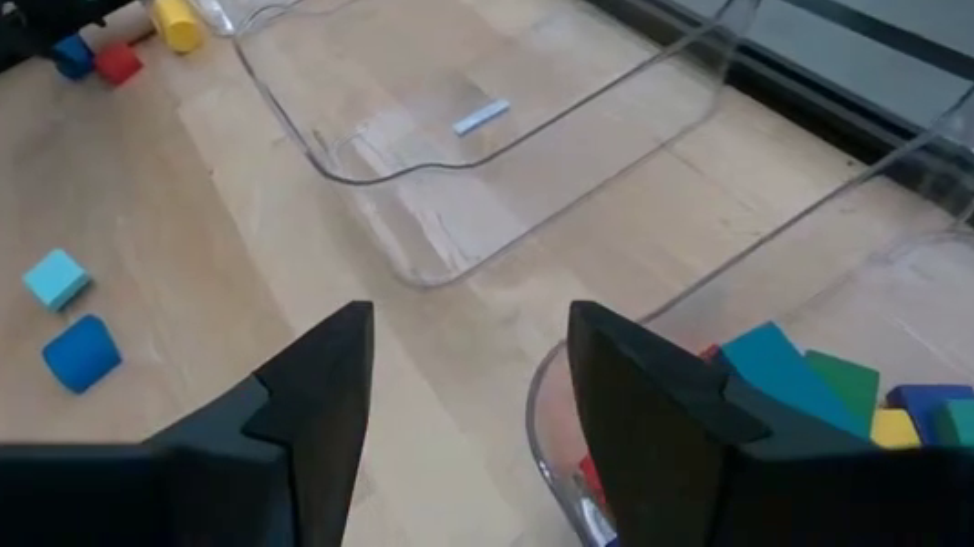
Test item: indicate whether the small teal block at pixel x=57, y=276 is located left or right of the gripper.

From what I can see, left.

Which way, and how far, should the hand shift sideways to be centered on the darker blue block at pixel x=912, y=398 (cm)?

17.9 centimetres to the right.

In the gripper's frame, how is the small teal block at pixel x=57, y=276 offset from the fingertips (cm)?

The gripper should go 24.2 centimetres to the left, 10.8 centimetres down and 24.4 centimetres forward.

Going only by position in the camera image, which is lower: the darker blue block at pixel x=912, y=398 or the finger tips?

The darker blue block at pixel x=912, y=398 is lower in the camera image.

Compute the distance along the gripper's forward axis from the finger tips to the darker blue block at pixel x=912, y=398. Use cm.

Approx. 9.2 centimetres.

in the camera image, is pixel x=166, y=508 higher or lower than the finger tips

In the camera image, pixel x=166, y=508 appears lower than the finger tips.

